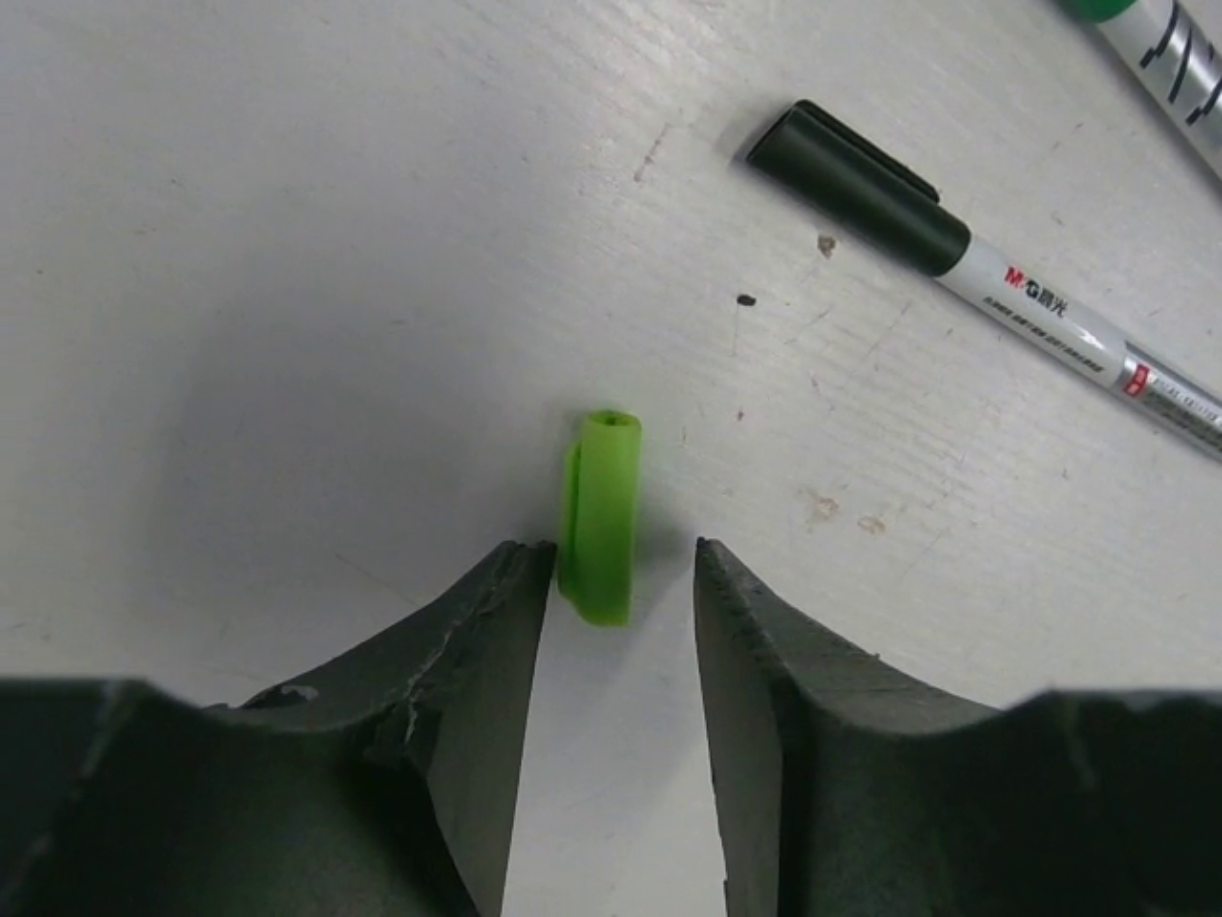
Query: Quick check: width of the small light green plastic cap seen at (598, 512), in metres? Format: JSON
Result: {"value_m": 0.014}
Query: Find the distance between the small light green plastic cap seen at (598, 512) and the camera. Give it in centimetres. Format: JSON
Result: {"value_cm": 14.1}
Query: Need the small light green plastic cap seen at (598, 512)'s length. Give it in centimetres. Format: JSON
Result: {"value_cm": 4.3}
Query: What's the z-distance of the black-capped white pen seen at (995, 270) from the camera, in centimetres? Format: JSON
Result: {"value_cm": 13.2}
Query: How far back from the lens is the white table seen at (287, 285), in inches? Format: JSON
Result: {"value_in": 5.0}
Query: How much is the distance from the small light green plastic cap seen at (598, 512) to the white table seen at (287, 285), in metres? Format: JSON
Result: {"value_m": 0.067}
